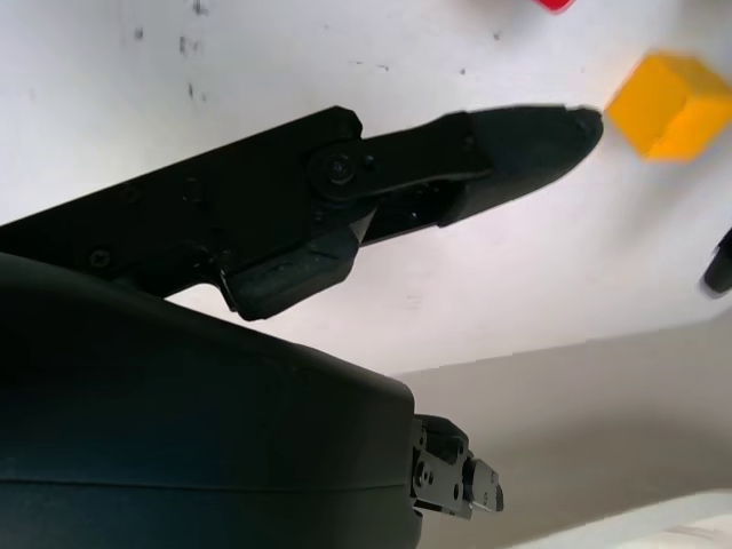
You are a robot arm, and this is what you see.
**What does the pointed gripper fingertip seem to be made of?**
Black rubber or plastic

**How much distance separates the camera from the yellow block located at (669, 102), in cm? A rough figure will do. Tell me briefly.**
Approximately 27 cm.

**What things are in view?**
Black robot gripper parts, a yellow-orange block, part of a red object, a white surface

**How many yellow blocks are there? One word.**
One

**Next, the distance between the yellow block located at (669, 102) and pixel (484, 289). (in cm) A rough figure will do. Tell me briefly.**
It's about 27 cm.

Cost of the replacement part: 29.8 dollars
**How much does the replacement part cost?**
The replacement part costs 29.8 dollars.

